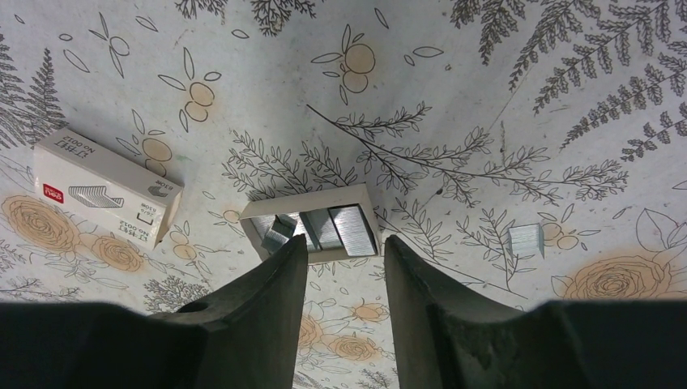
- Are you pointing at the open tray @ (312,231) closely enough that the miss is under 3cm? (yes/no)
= yes
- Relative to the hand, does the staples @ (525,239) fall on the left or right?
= right
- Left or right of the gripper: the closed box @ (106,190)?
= left
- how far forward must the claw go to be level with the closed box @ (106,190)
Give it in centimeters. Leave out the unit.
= 1.3
